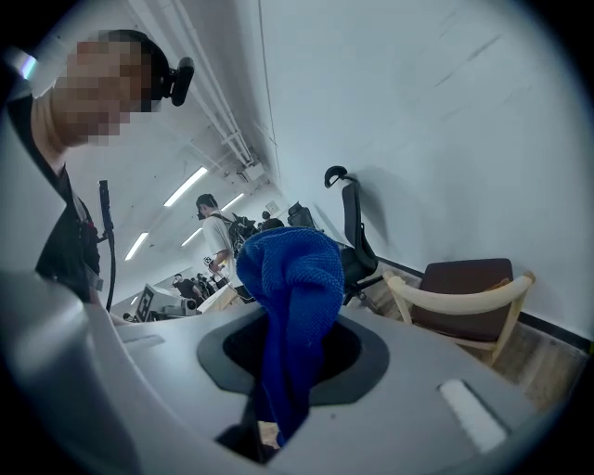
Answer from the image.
Next, the distance between the surface at (x=230, y=163) and the cloth seen at (x=291, y=277). In centimetres, please. Format: JSON
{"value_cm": 453.6}
Which sits in front relative to the camera, the surface at (x=313, y=209) or the surface at (x=290, y=120)? Format: JSON
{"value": "surface at (x=290, y=120)"}
Estimate the camera's range to the surface at (x=270, y=121). In centimetres, please. Format: JSON
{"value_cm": 154.9}
